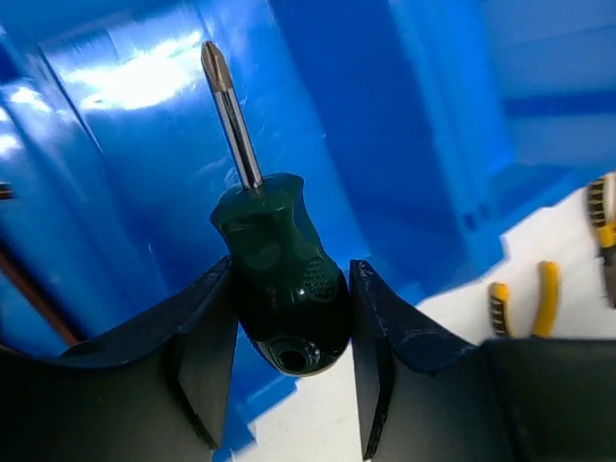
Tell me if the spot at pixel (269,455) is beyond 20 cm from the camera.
yes
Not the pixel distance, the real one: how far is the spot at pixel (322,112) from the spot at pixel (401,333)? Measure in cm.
about 21.3 cm
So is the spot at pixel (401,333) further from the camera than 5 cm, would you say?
yes
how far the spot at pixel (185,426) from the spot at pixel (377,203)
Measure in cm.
about 20.7 cm
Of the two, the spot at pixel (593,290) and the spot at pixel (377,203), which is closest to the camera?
the spot at pixel (377,203)
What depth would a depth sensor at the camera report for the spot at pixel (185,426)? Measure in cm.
about 9.0 cm
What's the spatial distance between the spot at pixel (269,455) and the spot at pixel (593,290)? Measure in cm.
about 36.0 cm
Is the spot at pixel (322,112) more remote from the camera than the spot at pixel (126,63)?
yes
